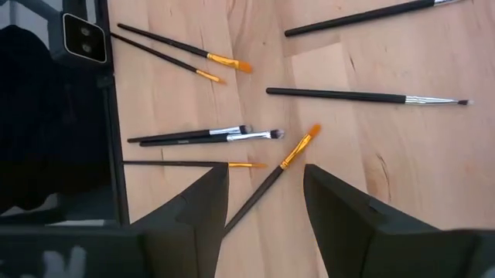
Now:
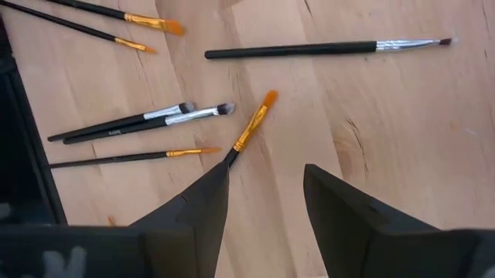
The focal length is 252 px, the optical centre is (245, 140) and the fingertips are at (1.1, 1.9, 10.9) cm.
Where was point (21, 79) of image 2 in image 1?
[115, 91]
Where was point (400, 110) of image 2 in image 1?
[423, 151]
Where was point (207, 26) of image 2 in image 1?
[270, 69]
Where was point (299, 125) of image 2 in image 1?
[336, 154]
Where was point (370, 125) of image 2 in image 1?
[397, 161]
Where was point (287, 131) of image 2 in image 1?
[325, 158]
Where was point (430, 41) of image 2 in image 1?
[450, 100]
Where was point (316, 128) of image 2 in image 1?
[350, 158]
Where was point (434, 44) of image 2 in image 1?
[453, 103]
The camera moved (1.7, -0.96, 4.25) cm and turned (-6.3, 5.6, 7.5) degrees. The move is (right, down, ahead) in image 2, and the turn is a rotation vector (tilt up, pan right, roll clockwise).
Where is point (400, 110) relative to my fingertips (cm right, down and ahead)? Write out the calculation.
Same point in image 1: (423, 151)
Lens distortion: small
Without the rotation = (423, 151) rotated by (6.3, -5.6, -7.5) degrees = (387, 103)
Shift in x = 387 - 400 = -13 px
Pixels from centre = 387 - 245 = 142 px
Depth = (focal length · move right - pixels from centre · move ahead) / shift = (252 · 1.7 - 142 · 4.25) / (-13) = (428.4 - 603.5) / (-13) = -175.1 / (-13) = 13.5 cm
Right of the camera = (x - centre x) · depth / focal length = (400 - 245) · 13.5 / 252 = 8.3 cm
Down from the camera = (y - centre y) · depth / focal length = (110 - 140) · 13.5 / 252 = -1.6 cm
From the fingertips = (right, down, depth) - fingertips = (8.3, -1.6, 13.5) - (1.1, 1.9, 10.9) = (7.2, -3.5, 2.6) cm
Would closing now pinch that exact spot? no
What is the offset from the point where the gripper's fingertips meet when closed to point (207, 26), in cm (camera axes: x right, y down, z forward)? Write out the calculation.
Same point in image 1: (270, 69)
Lens distortion: small
Without the rotation = (270, 69) rotated by (6.3, -5.6, -7.5) degrees = (234, 37)
Shift in x = 234 - 207 = 27 px
Pixels from centre = 234 - 245 = -11 px
Depth = (focal length · move right - pixels from centre · move ahead) / shift = (252 · 1.7 - (-11) · 4.25) / 27 = (428.4 - (-46.75)) / 27 = 475.15 / 27 = 17.6 cm
Right of the camera = (x - centre x) · depth / focal length = (207 - 245) · 17.6 / 252 = -2.7 cm
Down from the camera = (y - centre y) · depth / focal length = (26 - 140) · 17.6 / 252 = -8.0 cm
From the fingertips = (right, down, depth) - fingertips = (-2.7, -8.0, 17.6) - (1.1, 1.9, 10.9) = (-3.8, -9.9, 6.7) cm
Would closing now pinch that exact spot? no
